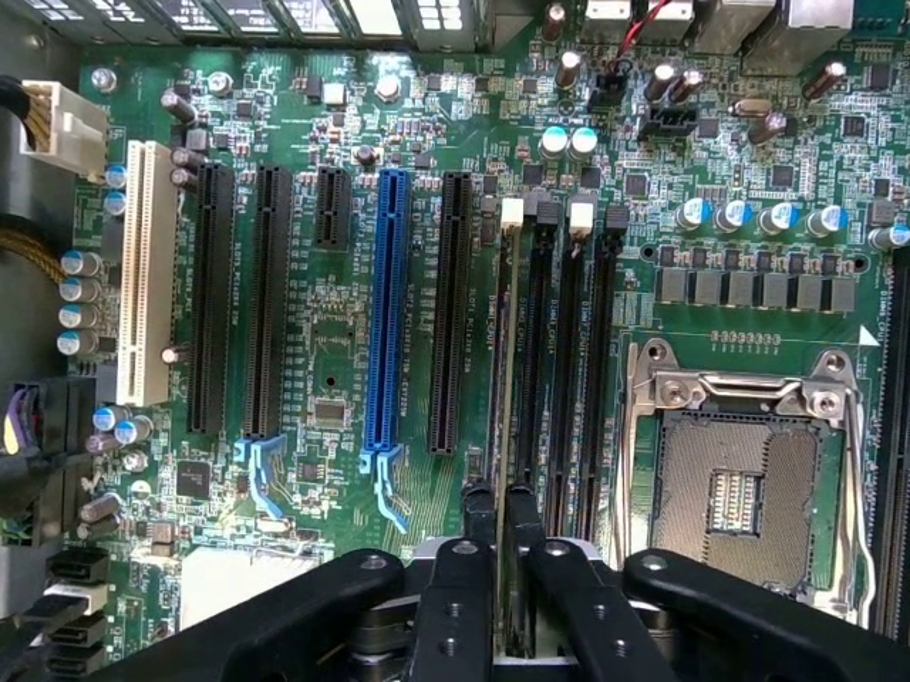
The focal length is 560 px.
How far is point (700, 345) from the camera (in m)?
0.181
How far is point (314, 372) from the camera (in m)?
0.191
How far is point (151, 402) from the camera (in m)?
0.185
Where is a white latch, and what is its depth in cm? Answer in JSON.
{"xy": [514, 213], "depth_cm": 16.6}
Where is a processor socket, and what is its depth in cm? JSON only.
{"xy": [738, 485], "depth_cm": 18.0}
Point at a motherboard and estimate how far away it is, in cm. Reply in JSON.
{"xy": [326, 384], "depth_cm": 19.1}
